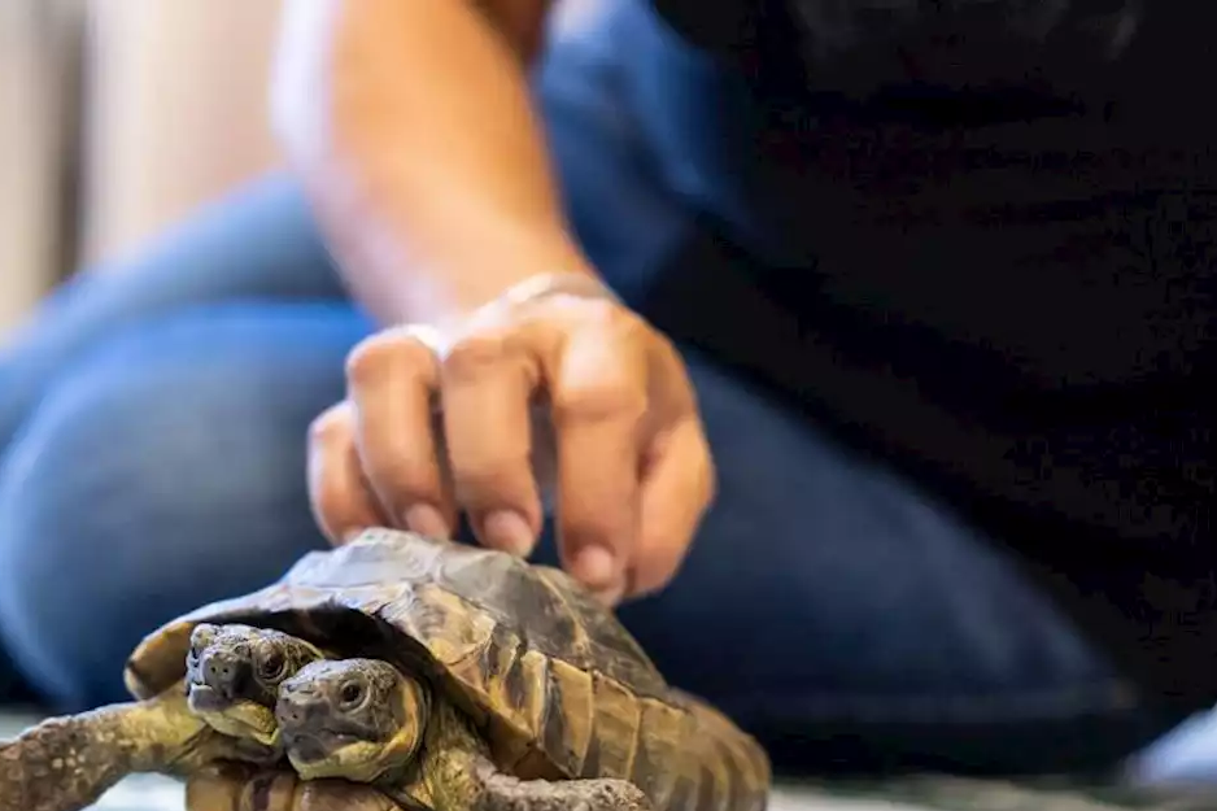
est. distance the two-headed tortoise near (396, 723) to the tortoise shell near (466, 649) (cm)	2
